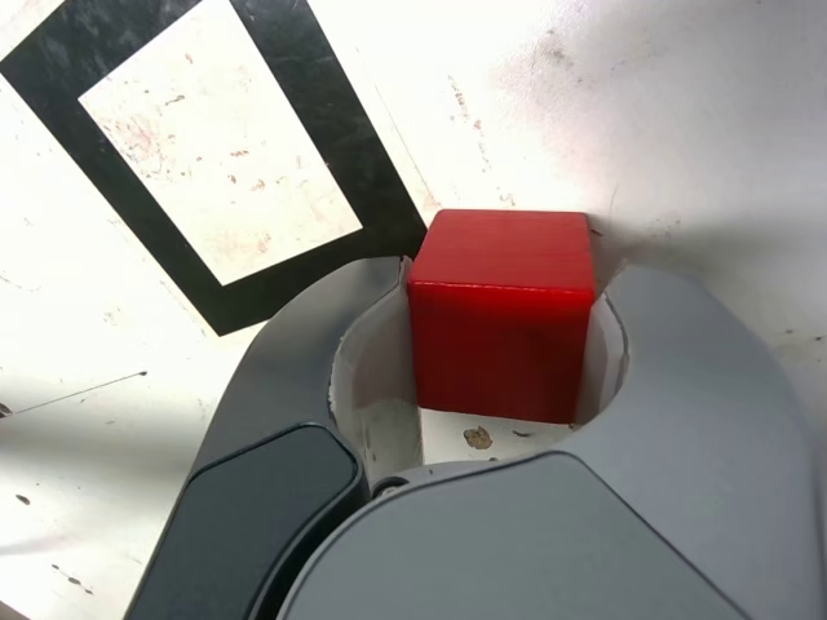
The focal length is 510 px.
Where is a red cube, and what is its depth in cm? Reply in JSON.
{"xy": [502, 337], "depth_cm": 11.2}
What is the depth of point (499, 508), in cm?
5.8
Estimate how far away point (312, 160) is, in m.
0.14
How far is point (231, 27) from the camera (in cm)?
12.7
